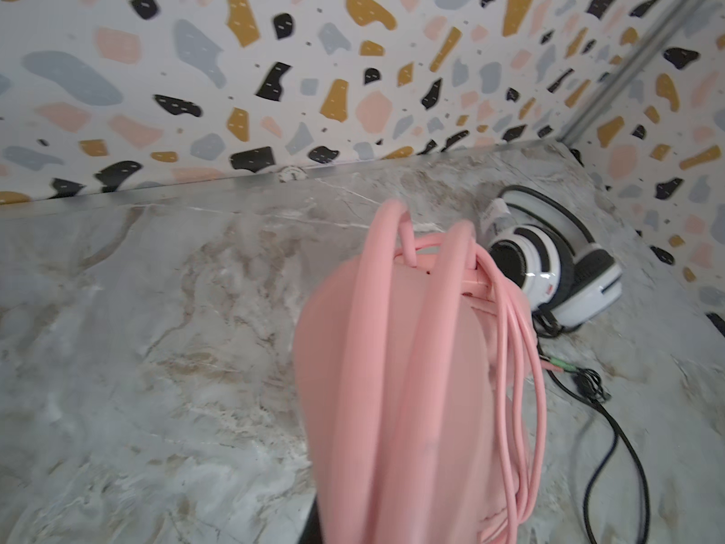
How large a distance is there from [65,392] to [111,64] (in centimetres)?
26.3

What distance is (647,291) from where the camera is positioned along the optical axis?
498mm

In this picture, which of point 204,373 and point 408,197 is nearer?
point 204,373

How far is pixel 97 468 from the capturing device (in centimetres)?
22.8

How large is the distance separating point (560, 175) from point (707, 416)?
41.1 centimetres

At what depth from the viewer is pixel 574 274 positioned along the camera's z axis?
1.137ft

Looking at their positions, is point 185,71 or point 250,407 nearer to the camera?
point 250,407

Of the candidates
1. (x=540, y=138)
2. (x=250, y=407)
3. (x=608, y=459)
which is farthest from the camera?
(x=540, y=138)

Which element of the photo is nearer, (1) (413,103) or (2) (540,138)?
(1) (413,103)

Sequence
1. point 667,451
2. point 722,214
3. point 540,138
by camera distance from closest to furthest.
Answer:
point 667,451
point 722,214
point 540,138

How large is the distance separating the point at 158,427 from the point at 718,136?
0.859 metres

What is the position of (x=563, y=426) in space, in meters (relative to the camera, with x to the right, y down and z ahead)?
(0.233, 0.167, 0.346)

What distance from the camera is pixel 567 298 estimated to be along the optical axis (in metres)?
0.345

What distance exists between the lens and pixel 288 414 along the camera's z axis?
0.915 feet

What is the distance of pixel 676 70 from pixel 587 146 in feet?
0.516

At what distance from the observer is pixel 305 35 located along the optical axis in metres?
0.322

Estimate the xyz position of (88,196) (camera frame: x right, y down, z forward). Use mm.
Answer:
(-309, -79, 347)

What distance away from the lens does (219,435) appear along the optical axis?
0.844ft

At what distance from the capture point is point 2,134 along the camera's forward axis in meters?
0.276

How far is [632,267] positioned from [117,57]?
0.732m

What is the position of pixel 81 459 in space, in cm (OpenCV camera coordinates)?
(-21.6, 13.5, 22.8)

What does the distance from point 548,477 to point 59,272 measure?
52.4 centimetres

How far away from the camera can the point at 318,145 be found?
0.439 metres
